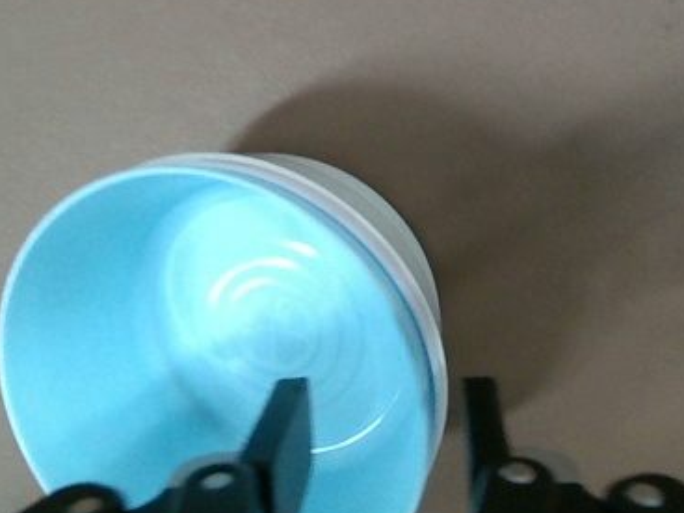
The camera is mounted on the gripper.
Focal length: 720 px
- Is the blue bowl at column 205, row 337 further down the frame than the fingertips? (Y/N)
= N
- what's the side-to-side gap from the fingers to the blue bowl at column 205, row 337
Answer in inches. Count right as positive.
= -2.2
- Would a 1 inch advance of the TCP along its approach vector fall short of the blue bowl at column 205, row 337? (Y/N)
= Y
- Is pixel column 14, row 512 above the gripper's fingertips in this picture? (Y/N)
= N
